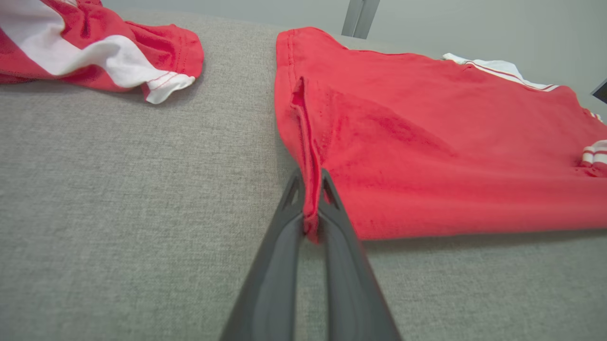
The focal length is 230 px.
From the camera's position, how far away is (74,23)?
0.178m

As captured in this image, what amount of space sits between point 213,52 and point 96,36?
0.092 metres

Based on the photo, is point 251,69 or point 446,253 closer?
point 446,253

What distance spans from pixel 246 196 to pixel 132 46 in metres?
0.135

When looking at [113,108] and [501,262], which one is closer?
[501,262]

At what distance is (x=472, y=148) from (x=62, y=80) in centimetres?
32.5

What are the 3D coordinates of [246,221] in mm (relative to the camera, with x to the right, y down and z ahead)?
(-30, 31, 124)

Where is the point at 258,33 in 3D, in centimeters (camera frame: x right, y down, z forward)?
(-5.4, -15.9, 28.0)

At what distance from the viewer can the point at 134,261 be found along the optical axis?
0.345ft

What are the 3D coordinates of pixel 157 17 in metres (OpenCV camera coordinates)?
(-0.180, -0.180, 0.278)

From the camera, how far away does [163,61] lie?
18.0 centimetres

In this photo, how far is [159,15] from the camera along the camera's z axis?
285mm

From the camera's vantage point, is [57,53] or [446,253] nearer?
[446,253]

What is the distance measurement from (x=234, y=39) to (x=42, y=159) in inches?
7.96

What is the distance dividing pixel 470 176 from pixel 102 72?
0.271 m

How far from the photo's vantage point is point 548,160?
0.198 m

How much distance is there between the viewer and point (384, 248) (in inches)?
5.04

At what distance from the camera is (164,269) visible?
105 millimetres

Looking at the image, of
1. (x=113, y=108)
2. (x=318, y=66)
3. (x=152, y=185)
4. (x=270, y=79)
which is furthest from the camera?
(x=318, y=66)

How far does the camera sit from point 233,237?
118mm

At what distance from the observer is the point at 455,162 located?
0.172m

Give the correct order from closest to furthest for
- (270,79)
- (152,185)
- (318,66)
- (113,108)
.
(152,185) → (113,108) → (270,79) → (318,66)

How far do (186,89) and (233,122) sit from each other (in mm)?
53
